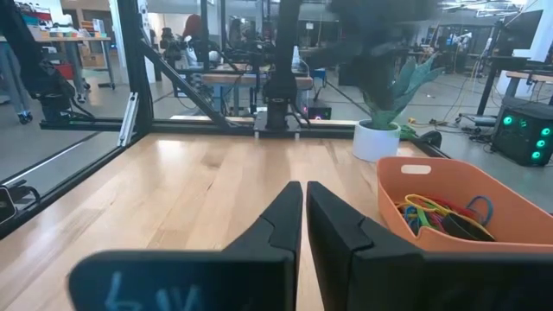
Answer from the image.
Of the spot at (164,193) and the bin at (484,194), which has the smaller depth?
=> The bin at (484,194), I think.
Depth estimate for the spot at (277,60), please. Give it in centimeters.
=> Close to 64.9 centimeters.
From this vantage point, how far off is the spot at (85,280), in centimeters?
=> Estimated at 3.5 centimeters.
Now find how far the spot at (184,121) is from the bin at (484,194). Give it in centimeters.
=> The distance is about 70.5 centimeters.
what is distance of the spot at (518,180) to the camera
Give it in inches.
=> Close to 96.8 inches.
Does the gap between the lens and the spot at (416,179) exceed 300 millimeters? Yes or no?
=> Yes
